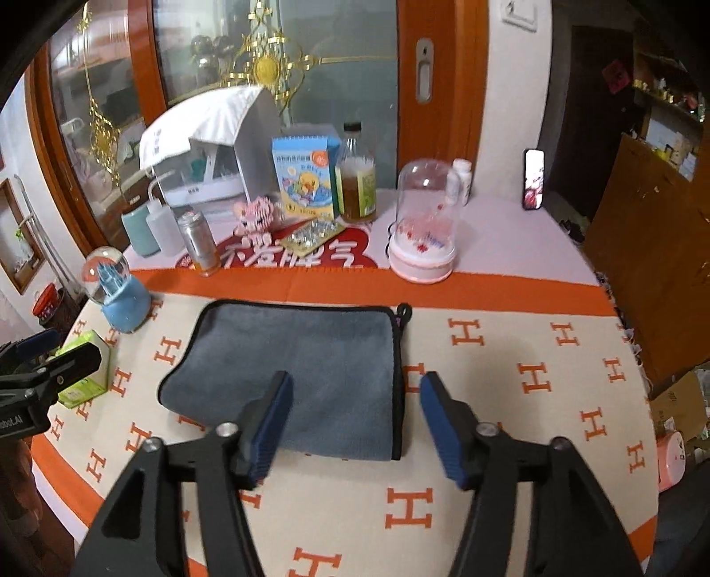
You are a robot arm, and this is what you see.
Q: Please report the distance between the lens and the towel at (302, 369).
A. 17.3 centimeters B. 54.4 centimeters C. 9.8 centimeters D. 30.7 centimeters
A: D. 30.7 centimeters
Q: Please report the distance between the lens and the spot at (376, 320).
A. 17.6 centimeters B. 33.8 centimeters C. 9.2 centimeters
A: B. 33.8 centimeters
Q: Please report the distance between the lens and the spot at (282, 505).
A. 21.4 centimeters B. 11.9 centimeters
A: A. 21.4 centimeters
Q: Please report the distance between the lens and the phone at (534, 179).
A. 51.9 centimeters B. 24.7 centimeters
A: A. 51.9 centimeters
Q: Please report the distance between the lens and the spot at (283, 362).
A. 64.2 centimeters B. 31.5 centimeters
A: B. 31.5 centimeters
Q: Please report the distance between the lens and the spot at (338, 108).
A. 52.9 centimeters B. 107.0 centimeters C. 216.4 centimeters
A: A. 52.9 centimeters
